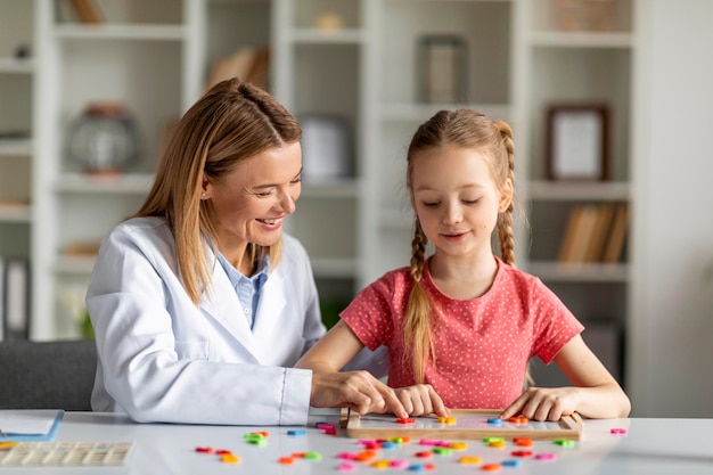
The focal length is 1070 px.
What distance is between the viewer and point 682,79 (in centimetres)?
431

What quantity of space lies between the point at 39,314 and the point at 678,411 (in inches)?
104

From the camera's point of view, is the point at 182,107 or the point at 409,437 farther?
the point at 182,107

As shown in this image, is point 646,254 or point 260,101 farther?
point 646,254

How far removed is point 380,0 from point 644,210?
1.38 metres

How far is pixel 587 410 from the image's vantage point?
5.27 feet

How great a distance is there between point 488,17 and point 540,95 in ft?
1.31

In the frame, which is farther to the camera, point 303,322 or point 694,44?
point 694,44

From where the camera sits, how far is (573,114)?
4.45m

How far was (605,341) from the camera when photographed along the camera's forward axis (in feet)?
14.1

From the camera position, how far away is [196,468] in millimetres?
1309

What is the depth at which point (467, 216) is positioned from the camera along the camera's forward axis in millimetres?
1702

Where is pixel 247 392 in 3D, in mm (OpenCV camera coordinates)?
(-160, 228, 1573)

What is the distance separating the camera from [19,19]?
15.0ft

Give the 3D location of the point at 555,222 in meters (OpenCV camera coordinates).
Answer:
(0.86, -0.06, 4.62)

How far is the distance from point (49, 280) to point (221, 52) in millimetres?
1209

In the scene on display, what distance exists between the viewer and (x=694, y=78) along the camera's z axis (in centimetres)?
431

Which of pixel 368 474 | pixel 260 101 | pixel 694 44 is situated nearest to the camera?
pixel 368 474

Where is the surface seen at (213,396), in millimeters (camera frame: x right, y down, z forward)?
(-209, 233, 1562)

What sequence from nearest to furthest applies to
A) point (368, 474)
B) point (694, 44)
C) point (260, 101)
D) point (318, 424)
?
point (368, 474) → point (318, 424) → point (260, 101) → point (694, 44)

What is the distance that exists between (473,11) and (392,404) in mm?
3263

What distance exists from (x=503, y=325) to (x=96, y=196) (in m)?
3.23

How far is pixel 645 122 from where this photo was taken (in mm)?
4297
